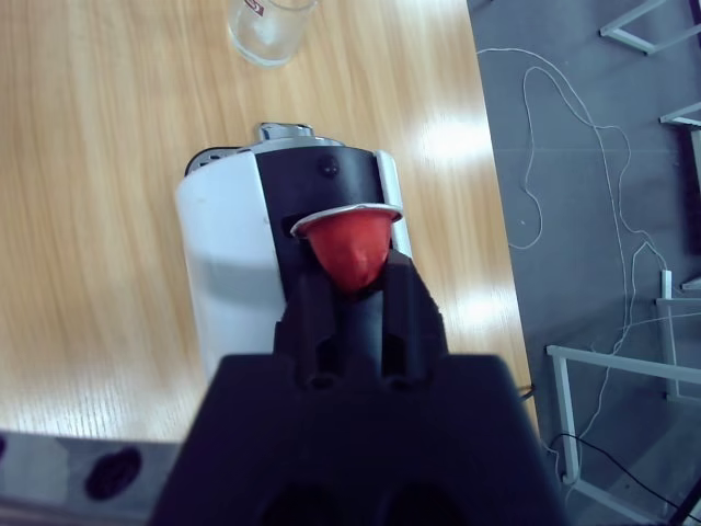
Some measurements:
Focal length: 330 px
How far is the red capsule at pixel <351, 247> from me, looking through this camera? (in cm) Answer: Along the camera's viewing axis, the red capsule at pixel <351, 247> is 10.9 centimetres out.
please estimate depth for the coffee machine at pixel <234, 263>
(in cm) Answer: The coffee machine at pixel <234, 263> is at a depth of 11.4 centimetres.
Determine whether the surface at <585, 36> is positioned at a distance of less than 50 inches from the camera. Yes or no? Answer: no
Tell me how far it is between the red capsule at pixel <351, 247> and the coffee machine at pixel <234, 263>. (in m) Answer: In the real scene, the red capsule at pixel <351, 247> and the coffee machine at pixel <234, 263> are separated by 0.041 metres, point to point.
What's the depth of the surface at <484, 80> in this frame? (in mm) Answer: From the viewpoint of this photo, the surface at <484, 80> is 1519 millimetres away.
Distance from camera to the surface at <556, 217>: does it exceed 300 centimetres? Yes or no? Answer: no
